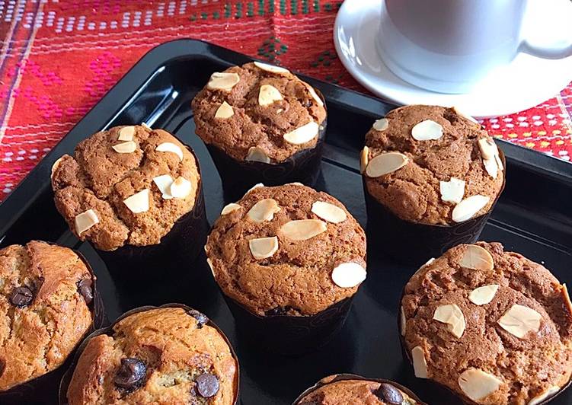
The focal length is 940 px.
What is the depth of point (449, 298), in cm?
38.1
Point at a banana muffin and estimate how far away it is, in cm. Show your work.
Position in the image: (126, 186)
Edge pixels: (55, 202), (198, 171)
Span in the image = √((198 - 55)² + (202 - 171)²) = 146 px
Real span ≈ 6.5 cm
Distance = focal length · real span / span in the image = 940 · 6.5 / 146 = 41.8 cm
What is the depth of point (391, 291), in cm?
43.5
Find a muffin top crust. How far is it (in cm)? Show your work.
Position in the image: (287, 250)
Edge pixels: (205, 247), (365, 255)
Span in the image = √((365 - 205)² + (255 - 247)²) = 160 px
Real span ≈ 6.8 cm
Distance = focal length · real span / span in the image = 940 · 6.8 / 160 = 40.0 cm
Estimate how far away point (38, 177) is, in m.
0.448
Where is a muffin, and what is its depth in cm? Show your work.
Position in the image: (156, 361)
Edge pixels: (63, 381), (235, 356)
Span in the image = √((235 - 63)² + (381 - 356)²) = 174 px
Real span ≈ 6.7 cm
Distance = focal length · real span / span in the image = 940 · 6.7 / 174 = 36.2 cm
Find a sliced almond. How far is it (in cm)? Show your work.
Position in the image: (520, 320)
Edge pixels: (496, 321), (541, 318)
Span in the image = √((541 - 496)² + (321 - 318)²) = 45 px
Real span ≈ 1.8 cm
Distance = focal length · real span / span in the image = 940 · 1.8 / 45 = 37.6 cm
